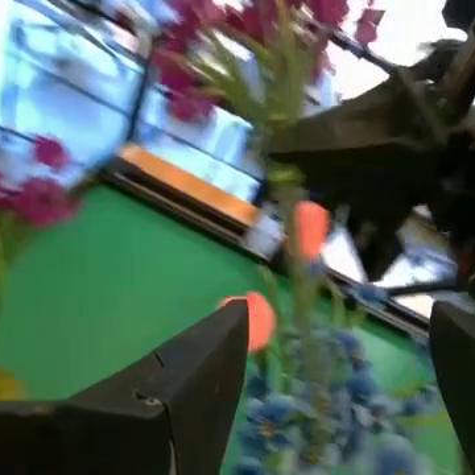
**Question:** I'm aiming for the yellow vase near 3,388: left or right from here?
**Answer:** Left.

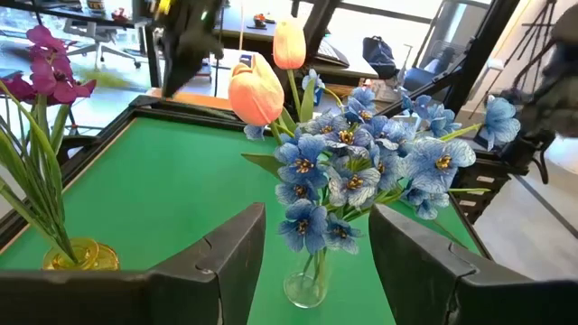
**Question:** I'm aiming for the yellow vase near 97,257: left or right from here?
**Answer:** Left.

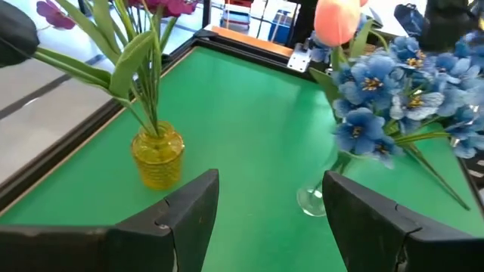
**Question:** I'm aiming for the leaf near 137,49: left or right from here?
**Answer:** Left.

